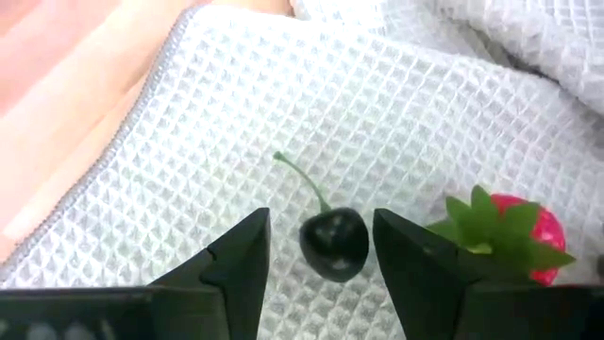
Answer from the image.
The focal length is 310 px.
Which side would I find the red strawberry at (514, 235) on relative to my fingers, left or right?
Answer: right
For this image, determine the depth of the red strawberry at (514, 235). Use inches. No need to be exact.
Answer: 4 inches
